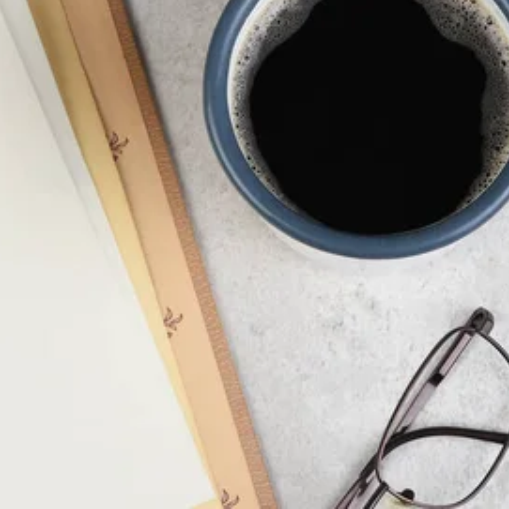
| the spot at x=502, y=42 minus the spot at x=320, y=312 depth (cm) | -8.7 |
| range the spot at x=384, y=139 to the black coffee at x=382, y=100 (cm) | 1.1 |
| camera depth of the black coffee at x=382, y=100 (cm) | 47.4 |
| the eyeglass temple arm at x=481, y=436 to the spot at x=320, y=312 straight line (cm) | 6.4 |
